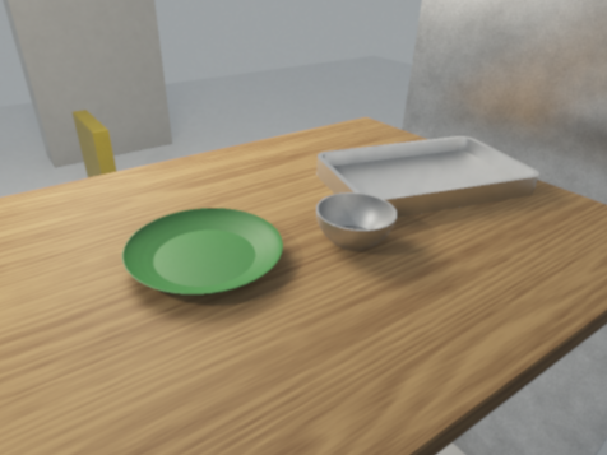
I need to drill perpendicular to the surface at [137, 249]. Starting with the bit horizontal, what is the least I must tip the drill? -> Around 63°
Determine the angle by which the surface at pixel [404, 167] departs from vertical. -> Around 90°
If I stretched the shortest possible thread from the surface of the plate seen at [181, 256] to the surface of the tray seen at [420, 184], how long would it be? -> Around 127 millimetres
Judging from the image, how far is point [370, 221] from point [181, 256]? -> Around 245 millimetres
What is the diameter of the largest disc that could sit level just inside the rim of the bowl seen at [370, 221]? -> Around 93 millimetres
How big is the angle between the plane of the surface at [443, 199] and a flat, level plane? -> Around 90°
